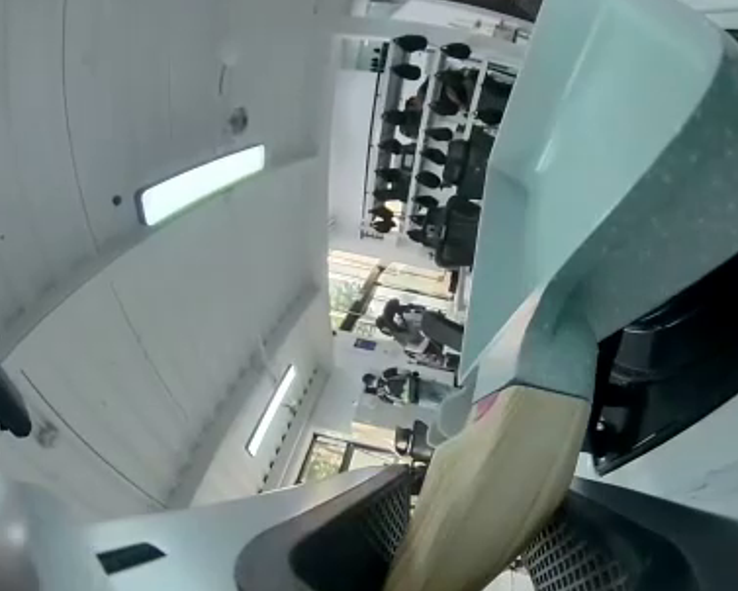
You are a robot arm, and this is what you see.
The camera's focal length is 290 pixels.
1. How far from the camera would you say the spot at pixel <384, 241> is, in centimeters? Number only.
489
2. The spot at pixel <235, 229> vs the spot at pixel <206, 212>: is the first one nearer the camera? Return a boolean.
false
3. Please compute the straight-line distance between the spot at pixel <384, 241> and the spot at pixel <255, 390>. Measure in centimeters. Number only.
293
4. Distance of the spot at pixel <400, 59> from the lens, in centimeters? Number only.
251
